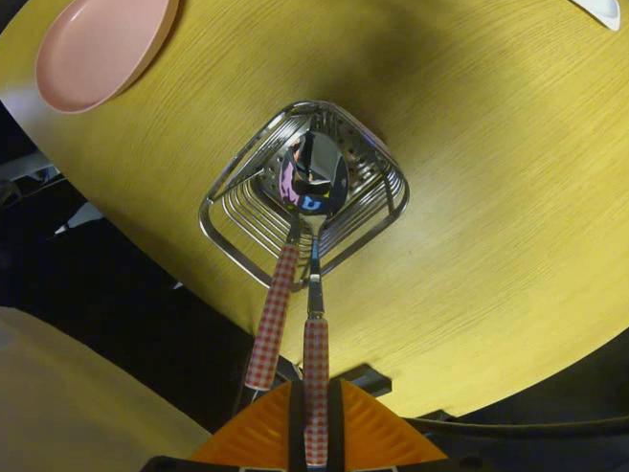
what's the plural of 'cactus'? cacti or cactuses
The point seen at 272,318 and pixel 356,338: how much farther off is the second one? 16.0 centimetres
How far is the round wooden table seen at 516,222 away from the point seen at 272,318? 21.8 centimetres
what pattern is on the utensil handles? they have a red and white checked pattern, like gingham.
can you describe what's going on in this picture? a gripper with orange fingers is holding a spoon over a metal wire basket on a yellowish wooden table. another utensil with a similar handle is resting in the basket. a pink dish sits near the top left, and part of something white shows at the top right.
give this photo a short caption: gripper holding a spoon above a wire basket
